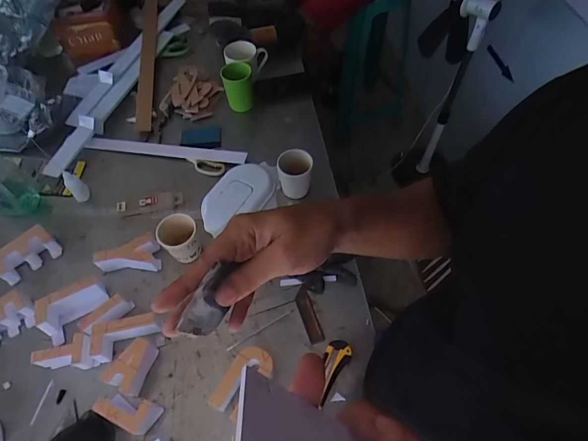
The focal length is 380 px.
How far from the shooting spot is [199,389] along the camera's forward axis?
649mm

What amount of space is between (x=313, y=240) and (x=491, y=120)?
1.479m

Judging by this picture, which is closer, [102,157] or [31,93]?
[102,157]

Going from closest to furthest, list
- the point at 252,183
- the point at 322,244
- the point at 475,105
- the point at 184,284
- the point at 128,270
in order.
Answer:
the point at 184,284 < the point at 322,244 < the point at 252,183 < the point at 128,270 < the point at 475,105

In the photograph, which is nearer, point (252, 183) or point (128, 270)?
point (252, 183)

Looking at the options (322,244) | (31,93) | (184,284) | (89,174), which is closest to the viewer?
(184,284)

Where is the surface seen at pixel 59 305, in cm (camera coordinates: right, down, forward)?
(-44.3, 16.1, 71.4)

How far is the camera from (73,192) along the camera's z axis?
2.877ft

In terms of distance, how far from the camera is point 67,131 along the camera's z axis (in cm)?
100.7

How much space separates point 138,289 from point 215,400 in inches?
10.89

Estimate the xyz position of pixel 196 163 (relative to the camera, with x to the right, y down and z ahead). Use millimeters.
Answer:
(-243, -141, 937)

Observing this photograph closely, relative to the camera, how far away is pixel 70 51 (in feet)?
4.253

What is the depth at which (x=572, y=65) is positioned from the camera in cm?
143.5

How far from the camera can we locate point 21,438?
63.1 cm

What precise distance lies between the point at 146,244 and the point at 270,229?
1.803 feet

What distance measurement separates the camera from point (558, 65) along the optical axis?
1430mm

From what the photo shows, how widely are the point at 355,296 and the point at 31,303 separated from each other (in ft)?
2.040

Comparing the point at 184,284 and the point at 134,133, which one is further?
the point at 134,133

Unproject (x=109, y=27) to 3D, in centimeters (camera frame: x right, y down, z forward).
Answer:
(-59.0, -61.6, 120.9)

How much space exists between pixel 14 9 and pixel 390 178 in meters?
1.509

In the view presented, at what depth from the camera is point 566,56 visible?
141.4 centimetres

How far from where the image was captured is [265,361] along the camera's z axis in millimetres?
627

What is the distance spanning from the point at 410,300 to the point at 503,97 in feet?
2.840
